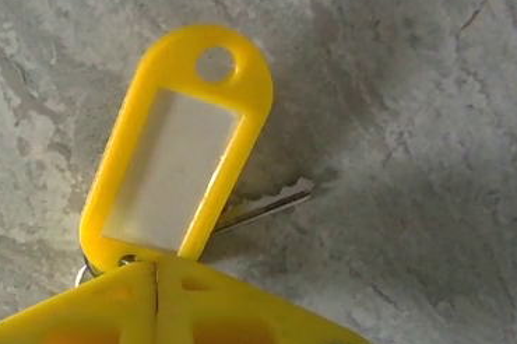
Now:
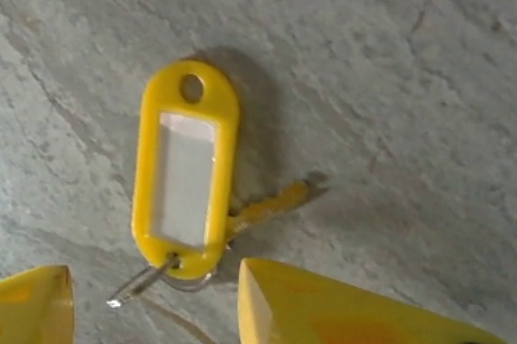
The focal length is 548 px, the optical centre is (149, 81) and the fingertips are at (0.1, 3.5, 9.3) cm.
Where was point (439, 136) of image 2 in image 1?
[458, 138]
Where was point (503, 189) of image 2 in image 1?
[499, 194]
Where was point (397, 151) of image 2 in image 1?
[415, 149]
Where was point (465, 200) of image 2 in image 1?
[464, 203]
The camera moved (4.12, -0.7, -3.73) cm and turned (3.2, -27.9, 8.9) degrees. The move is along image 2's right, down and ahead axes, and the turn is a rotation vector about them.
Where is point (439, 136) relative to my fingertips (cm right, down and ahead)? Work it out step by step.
In image 1: (458, 138)
Lens distortion: small
Without the rotation = (458, 138) rotated by (-3.2, 27.9, -8.9) degrees = (1022, 106)
Shift in x = 1022 - 439 = 583 px
Pixels from centre = 1022 - 149 = 873 px
Depth = (focal length * move right - pixels from centre * move ahead) / shift = (548 * 4.12 - 873 * (-3.73)) / 583 = (2257.76 - (-3256.29)) / 583 = 5514.05 / 583 = 9.5 cm
Right of the camera = (x - centre x) * depth / focal length = (439 - 149) * 9.5 / 548 = 5.0 cm
Down from the camera = (y - centre y) * depth / focal length = (136 - 81) * 9.5 / 548 = 1.0 cm
Offset = (right, down, depth) - fingertips = (5.0, 1.0, 9.5) - (0.1, 3.5, 9.3) = (4.9, -2.5, 0.2) cm
Between the fingers? no
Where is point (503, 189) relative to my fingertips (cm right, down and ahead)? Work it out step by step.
In image 1: (499, 194)
Lens distortion: small
Without the rotation = (499, 194) rotated by (-3.2, 27.9, -8.9) degrees = (1165, 193)
Shift in x = 1165 - 503 = 662 px
Pixels from centre = 1165 - 149 = 1016 px
Depth = (focal length * move right - pixels from centre * move ahead) / shift = (548 * 4.12 - 1016 * (-3.73)) / 662 = (2257.76 - (-3789.68)) / 662 = 6047.44 / 662 = 9.1 cm
Right of the camera = (x - centre x) * depth / focal length = (503 - 149) * 9.1 / 548 = 5.9 cm
Down from the camera = (y - centre y) * depth / focal length = (189 - 81) * 9.1 / 548 = 1.8 cm
Offset = (right, down, depth) - fingertips = (5.9, 1.8, 9.1) - (0.1, 3.5, 9.3) = (5.8, -1.7, -0.2) cm
Between the fingers? no
